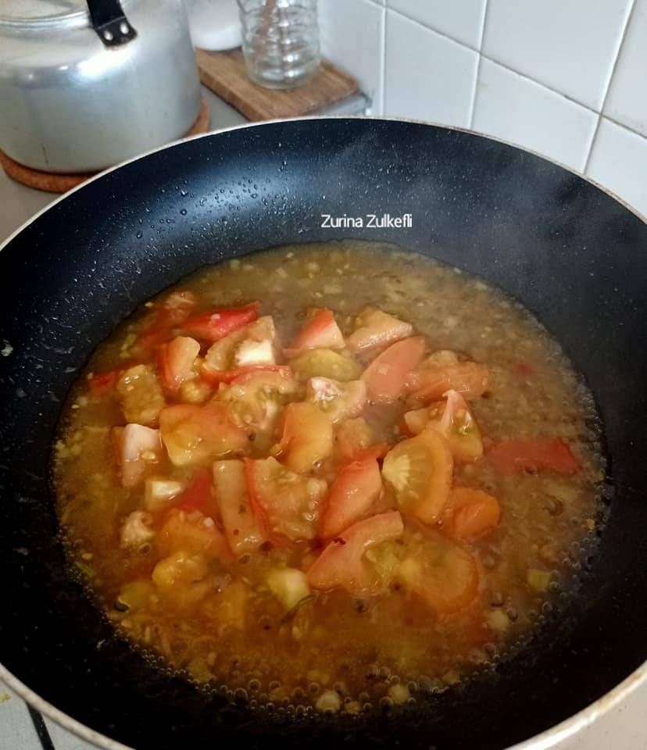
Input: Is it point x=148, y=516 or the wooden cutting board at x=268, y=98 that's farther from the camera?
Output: The wooden cutting board at x=268, y=98.
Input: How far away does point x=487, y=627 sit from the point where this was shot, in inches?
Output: 31.3 inches.
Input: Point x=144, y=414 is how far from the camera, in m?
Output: 0.908 metres.
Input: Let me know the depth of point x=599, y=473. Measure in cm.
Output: 86.8 centimetres.
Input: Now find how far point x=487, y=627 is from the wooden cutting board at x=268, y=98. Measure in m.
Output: 0.618 metres.
